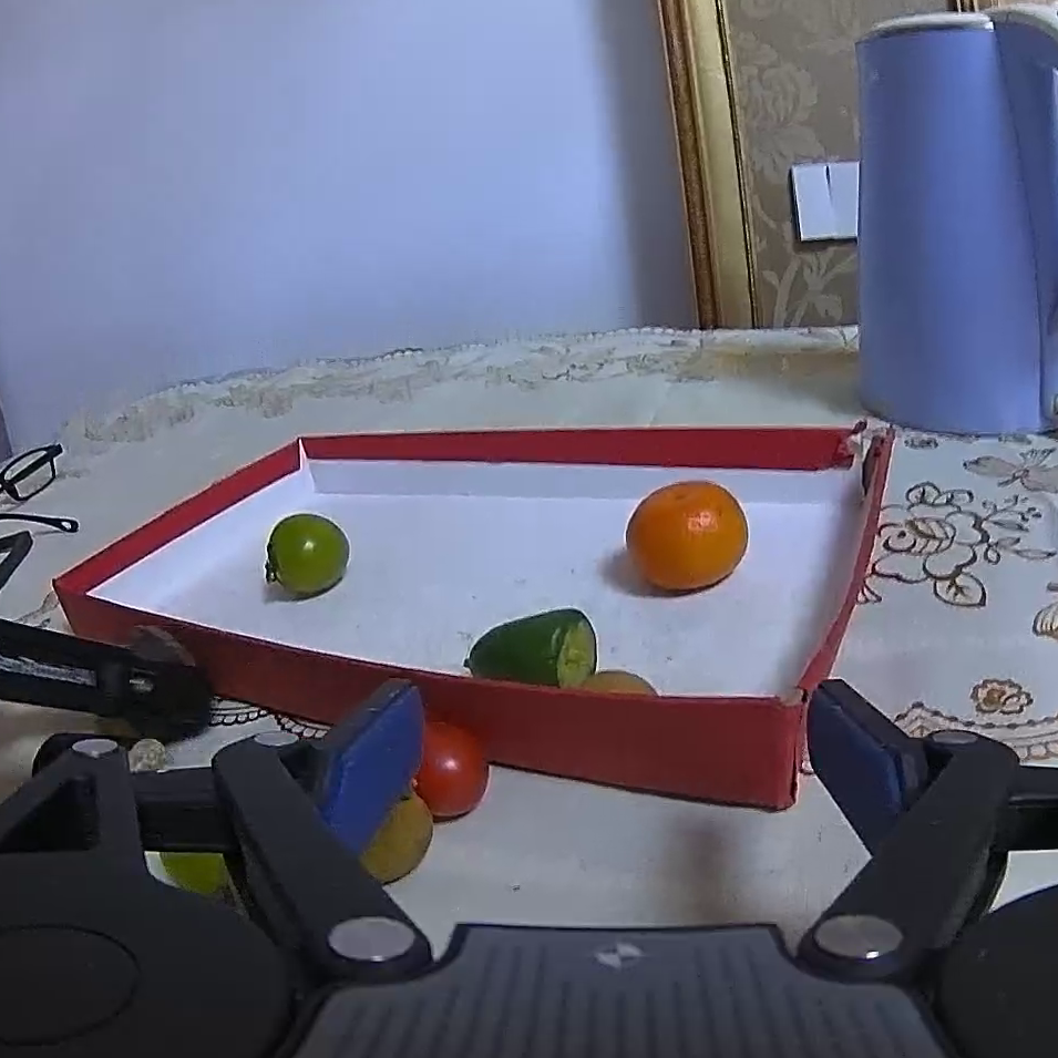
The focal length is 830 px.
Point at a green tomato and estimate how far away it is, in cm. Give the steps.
Location: (308, 551)
Opposite edges: (304, 597), (311, 513)
Apparent size = √((311 - 304)² + (597 - 513)²) = 84 px
Physical size ≈ 3.5 cm
Distance = focal length · physical size / apparent size = 830 · 3.5 / 84 = 34.6 cm
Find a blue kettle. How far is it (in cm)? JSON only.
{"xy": [986, 270], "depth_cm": 38.9}
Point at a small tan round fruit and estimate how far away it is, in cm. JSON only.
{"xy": [401, 845], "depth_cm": 17.9}
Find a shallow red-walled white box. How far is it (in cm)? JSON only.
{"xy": [469, 531], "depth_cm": 37.7}
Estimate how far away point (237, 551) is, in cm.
39.7
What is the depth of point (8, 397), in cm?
117.5
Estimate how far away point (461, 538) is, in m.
0.372
